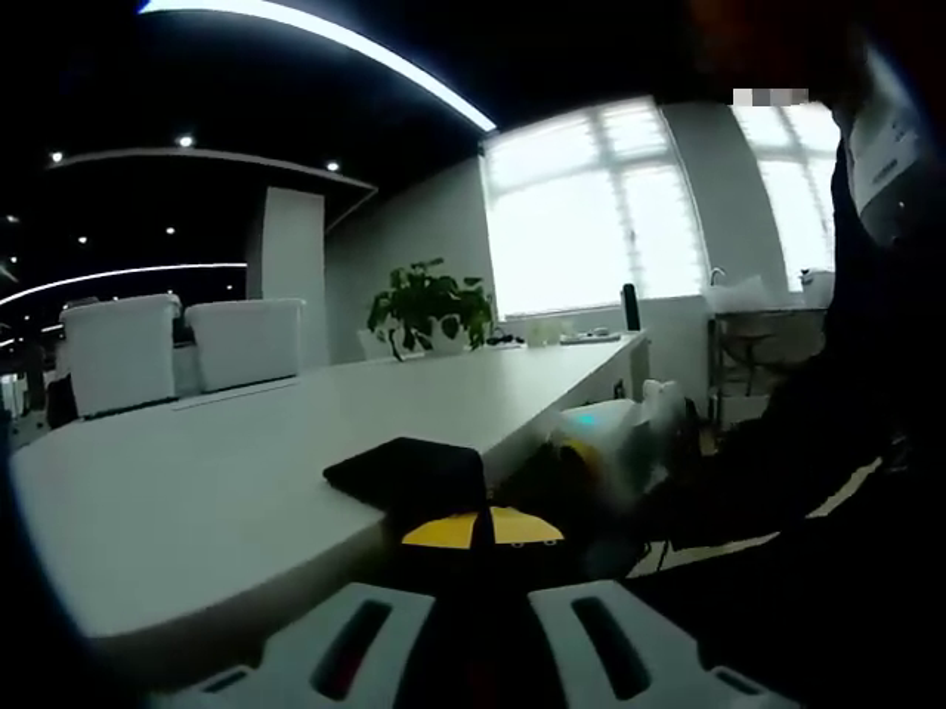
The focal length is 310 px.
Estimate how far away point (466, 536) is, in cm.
7.9
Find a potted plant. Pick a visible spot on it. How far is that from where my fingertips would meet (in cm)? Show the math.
Where the fingertips would meet: at (477, 479), depth ~ 12.4 cm
Potted plant: at (424, 303), depth ~ 95.2 cm
Ahead = object depth - fingertip depth = 95.2 - 12.4 = 82.8 cm
Right of the fingertips ~ -18.0 cm
Down from the fingertips ~ -22.7 cm
Total distance = sqrt(ahead**2 + right**2 + down**2) = sqrt(82.8**2 + (-18.0)**2 + (-22.7)**2) = 87.7 cm
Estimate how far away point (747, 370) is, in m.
1.475
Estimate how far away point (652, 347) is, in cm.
201.6
